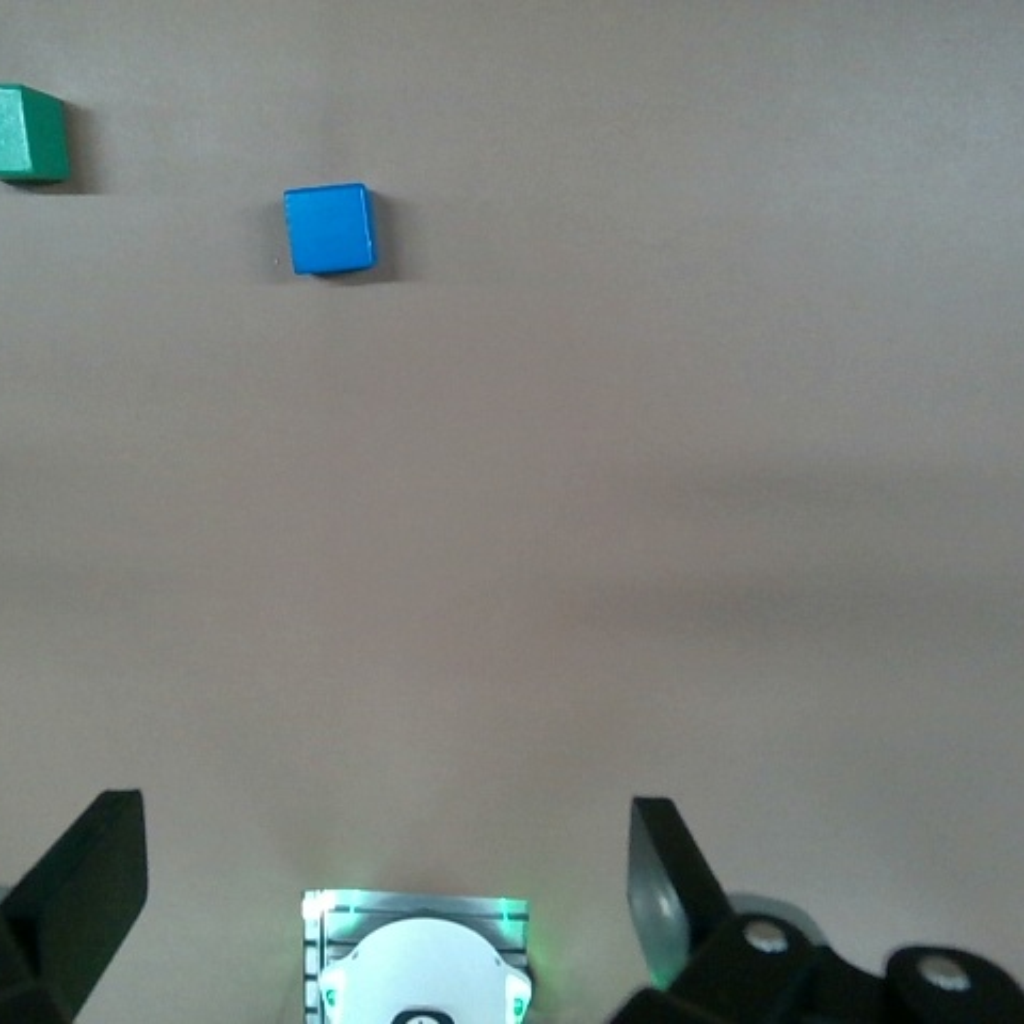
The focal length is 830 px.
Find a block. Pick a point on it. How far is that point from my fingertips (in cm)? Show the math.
Where the fingertips would meet: at (396, 815), depth ~ 16.4 cm
Block: at (7, 129), depth ~ 48.3 cm
Ahead = object depth - fingertip depth = 48.3 - 16.4 = 31.9 cm
Right of the fingertips ~ -25.2 cm
Down from the fingertips ~ -28.8 cm
Straight-line distance = sqrt(ahead**2 + right**2 + down**2) = sqrt(31.9**2 + (-25.2)**2 + (-28.8)**2) = 49.8 cm
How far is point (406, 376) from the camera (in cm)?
57.6
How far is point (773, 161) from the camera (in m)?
0.530
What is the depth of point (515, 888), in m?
0.712
